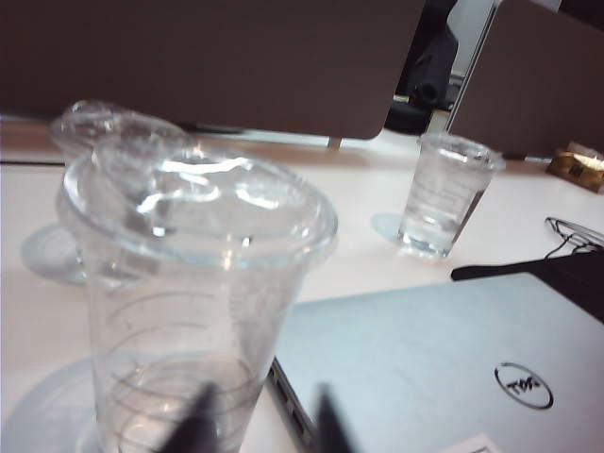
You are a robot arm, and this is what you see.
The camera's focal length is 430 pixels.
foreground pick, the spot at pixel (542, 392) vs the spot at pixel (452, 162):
spot at pixel (542, 392)
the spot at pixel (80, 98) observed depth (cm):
55
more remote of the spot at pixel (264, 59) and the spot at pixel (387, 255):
spot at pixel (264, 59)
